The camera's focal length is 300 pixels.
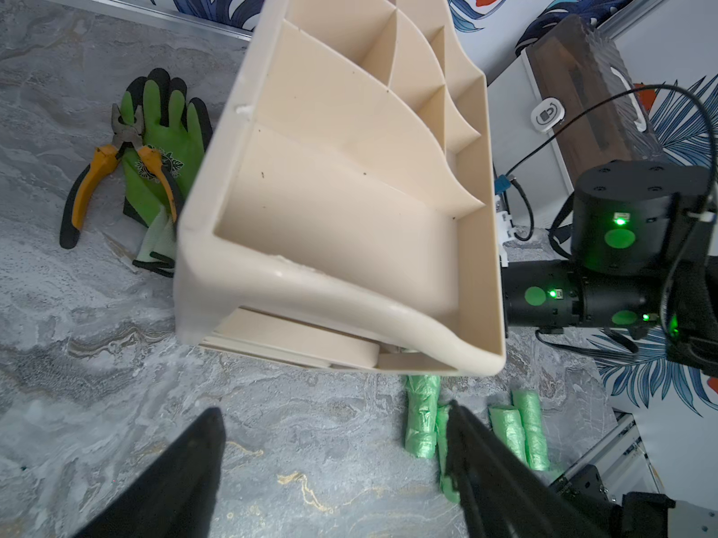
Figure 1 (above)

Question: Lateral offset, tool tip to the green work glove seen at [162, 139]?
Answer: Left: 8.0 inches.

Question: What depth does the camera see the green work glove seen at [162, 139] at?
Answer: 13.6 inches.

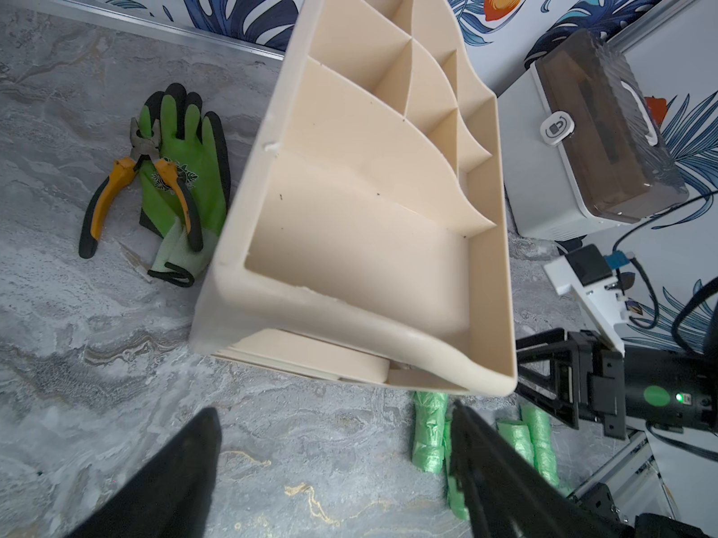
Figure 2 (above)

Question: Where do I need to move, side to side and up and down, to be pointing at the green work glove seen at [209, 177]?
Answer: Left: 6.1 inches, then up: 0.1 inches.

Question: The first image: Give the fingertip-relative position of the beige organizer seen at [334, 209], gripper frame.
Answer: Left: 0.1 inches, then up: 1.4 inches, then forward: 3.5 inches.

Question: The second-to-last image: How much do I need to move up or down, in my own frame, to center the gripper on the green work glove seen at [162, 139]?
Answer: Up: 1.6 inches.

